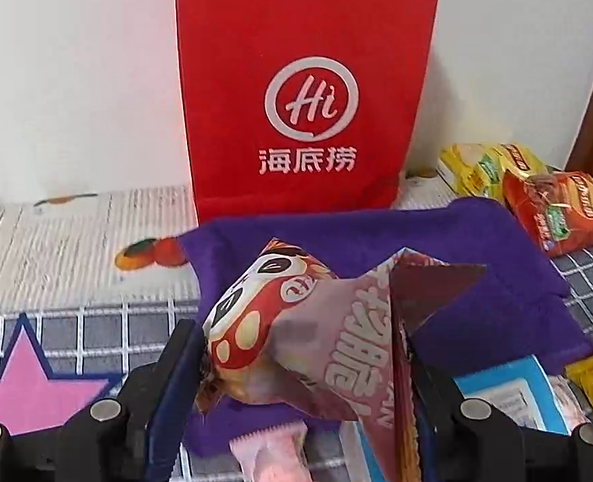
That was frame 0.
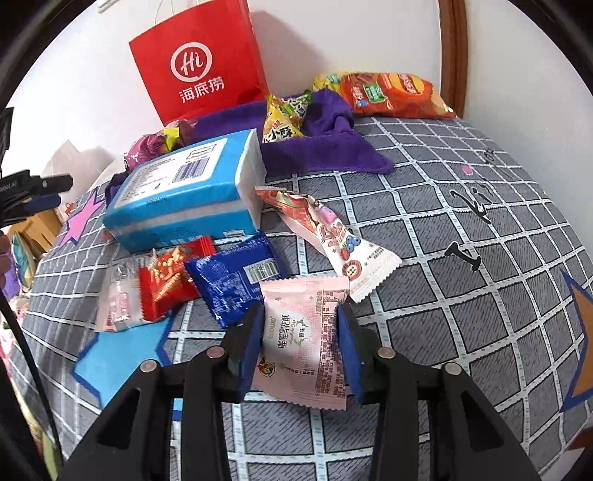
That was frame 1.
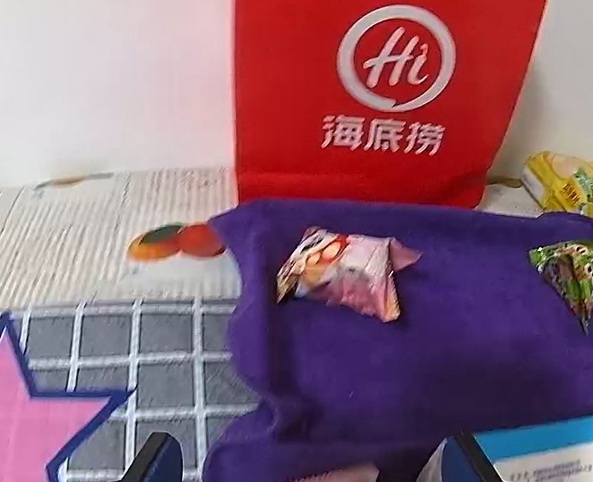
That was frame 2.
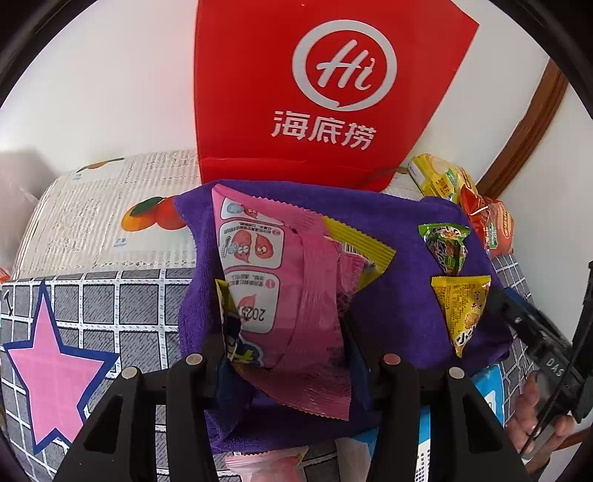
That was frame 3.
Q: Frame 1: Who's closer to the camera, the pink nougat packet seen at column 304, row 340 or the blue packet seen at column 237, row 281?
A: The pink nougat packet
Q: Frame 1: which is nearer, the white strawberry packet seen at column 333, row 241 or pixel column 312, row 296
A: Pixel column 312, row 296
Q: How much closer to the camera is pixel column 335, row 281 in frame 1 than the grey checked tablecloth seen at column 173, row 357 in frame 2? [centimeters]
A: 15.5 centimetres
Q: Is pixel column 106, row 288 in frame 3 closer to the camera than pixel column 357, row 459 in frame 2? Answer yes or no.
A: Yes
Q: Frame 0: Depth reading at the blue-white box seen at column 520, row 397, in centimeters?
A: 25.1 centimetres
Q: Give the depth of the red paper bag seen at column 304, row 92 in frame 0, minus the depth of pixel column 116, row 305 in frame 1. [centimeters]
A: 20.8 centimetres
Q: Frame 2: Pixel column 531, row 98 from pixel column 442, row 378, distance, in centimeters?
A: 36.8 centimetres
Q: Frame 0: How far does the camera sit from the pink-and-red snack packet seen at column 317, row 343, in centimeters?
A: 9.1 centimetres
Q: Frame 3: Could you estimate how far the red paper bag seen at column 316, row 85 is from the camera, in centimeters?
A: 13.9 centimetres
